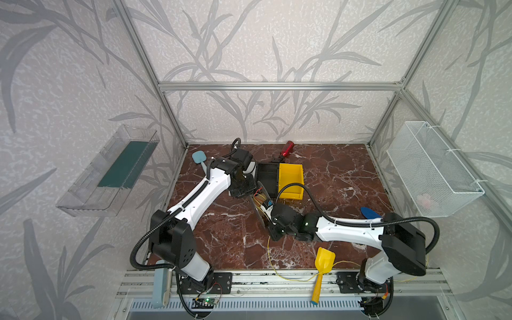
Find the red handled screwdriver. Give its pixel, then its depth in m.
(288, 147), 1.168 m
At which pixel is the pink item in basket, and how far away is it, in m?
(424, 199), 0.744 m
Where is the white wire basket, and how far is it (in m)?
(440, 179), 0.635 m
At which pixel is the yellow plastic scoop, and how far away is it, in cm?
(324, 258), 80.4 cm
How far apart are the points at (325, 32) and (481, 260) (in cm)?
98.1
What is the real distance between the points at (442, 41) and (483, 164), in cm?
50.6
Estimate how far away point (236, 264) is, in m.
0.800
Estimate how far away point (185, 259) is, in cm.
46.2
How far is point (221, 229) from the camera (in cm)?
89.4
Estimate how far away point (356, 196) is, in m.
1.000
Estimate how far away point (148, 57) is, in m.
0.861
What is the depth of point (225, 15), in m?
0.762
